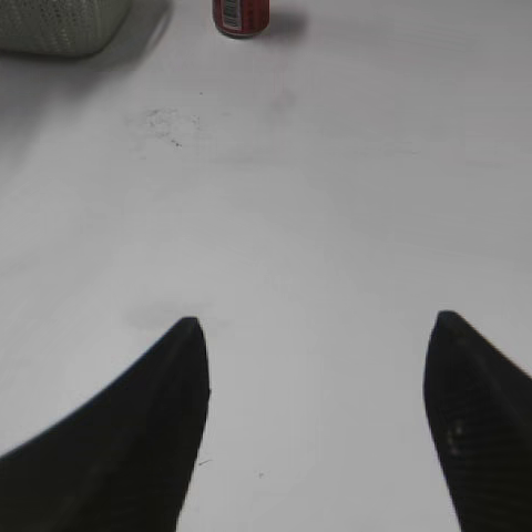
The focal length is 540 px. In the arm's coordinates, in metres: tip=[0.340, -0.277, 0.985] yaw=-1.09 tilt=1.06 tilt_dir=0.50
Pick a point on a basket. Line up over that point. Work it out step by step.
Basket: pixel (47, 29)
Where the gripper would land: (326, 522)
Error right in the picture ≈ -0.219 m
Error up in the picture ≈ 0.360 m
Picture right, in the arm's axes = (cos(yaw), sin(yaw)) = (cos(-1.09), sin(-1.09)) = (0.462, -0.887)
Picture up, in the arm's axes = (-sin(yaw), cos(yaw)) = (0.887, 0.462)
Move = error right · picture right + error up · picture up = -0.219 · (0.462, -0.887) + 0.360 · (0.887, 0.462) = (0.218, 0.361) m
Goal = tip + move = (0.340, -0.277) + (0.218, 0.361) = (0.558, 0.084) m
Distance to move = √(0.218² + 0.361²) = 0.422 m
Already lined up (within 0.02 m)? 0.422 ≥ 0.02, so no
